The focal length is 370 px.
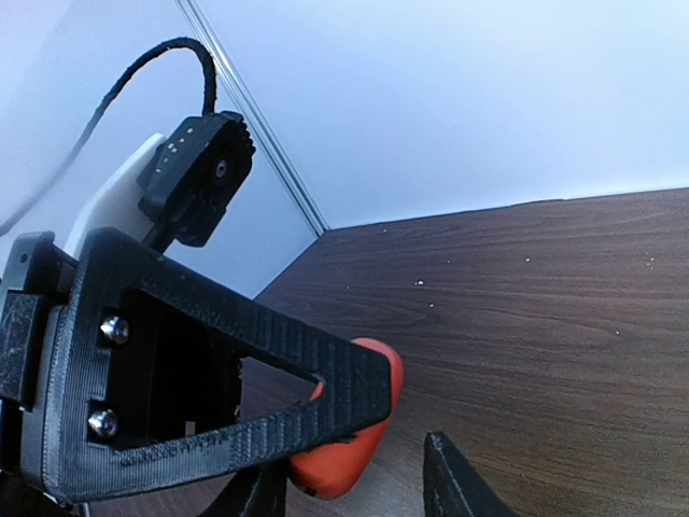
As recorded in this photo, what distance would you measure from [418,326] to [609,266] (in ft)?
0.704

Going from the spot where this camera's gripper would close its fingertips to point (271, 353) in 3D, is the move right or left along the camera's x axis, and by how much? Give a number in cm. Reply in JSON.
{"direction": "left", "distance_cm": 1.8}

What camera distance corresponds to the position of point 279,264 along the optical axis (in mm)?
807

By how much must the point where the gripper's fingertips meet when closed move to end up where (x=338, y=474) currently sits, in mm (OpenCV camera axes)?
(-4, -4, -18)

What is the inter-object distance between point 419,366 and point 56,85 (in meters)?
0.759

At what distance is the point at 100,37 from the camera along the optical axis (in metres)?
0.525

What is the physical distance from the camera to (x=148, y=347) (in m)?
0.075

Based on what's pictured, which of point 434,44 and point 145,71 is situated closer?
point 434,44

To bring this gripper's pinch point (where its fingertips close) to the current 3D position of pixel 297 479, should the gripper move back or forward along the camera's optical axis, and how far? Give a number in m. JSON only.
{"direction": "back", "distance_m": 0.017}

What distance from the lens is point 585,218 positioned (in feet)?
1.253

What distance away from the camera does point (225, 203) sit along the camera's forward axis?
0.144 metres

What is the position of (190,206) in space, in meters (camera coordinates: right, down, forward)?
(-0.058, -0.018, 0.125)

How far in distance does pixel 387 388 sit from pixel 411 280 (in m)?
0.402

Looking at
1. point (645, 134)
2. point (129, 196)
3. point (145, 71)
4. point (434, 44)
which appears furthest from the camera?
point (145, 71)

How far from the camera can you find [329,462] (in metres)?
0.074

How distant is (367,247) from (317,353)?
0.556 meters

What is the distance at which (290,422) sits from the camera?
0.070 metres

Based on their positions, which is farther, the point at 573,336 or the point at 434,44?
the point at 434,44

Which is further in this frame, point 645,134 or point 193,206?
point 645,134

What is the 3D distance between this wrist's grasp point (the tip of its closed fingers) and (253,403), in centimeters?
35.8

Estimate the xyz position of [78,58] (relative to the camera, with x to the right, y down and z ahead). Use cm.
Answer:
(-52.7, -38.3, 49.8)

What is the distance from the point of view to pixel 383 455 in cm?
26.6

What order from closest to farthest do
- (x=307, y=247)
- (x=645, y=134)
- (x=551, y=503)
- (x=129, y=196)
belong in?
(x=129, y=196) < (x=551, y=503) < (x=645, y=134) < (x=307, y=247)

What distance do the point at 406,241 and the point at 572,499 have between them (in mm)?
455

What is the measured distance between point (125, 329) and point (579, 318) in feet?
1.077

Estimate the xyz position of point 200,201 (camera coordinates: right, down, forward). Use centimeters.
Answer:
(-5.6, -2.1, 13.0)

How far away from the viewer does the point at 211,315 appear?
7.5 cm
